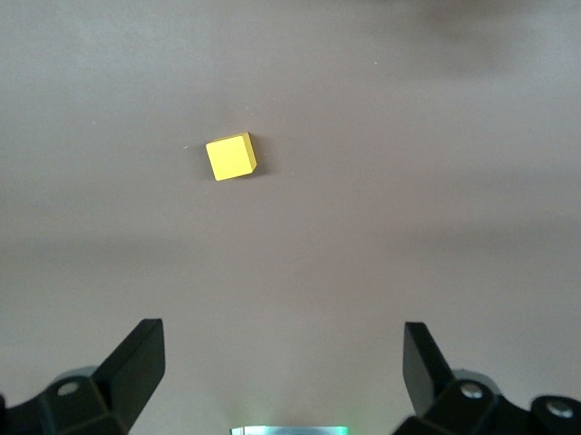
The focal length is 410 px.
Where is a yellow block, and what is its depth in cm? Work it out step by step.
Location: (231, 153)
Endpoints: (226, 136), (236, 176)
Size in pixels = √((236 - 226)² + (176 - 136)²) = 41 px
Physical size ≈ 5.3 cm
Depth = focal length × physical size / size in pixels = 410 × 5.3 / 41 = 53.0 cm
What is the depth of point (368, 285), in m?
0.616
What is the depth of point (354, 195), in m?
0.584
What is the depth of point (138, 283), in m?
0.623
